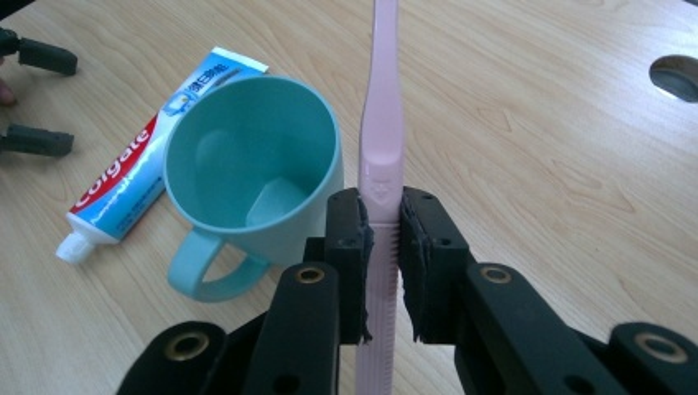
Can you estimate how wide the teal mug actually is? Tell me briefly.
8.3cm, roughly.
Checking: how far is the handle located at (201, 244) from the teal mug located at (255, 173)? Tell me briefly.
Around 9.4cm.
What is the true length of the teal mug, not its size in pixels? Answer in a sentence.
It comes to about 12.0cm.
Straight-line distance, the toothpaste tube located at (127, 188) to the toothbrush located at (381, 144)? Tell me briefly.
approx 23.3cm
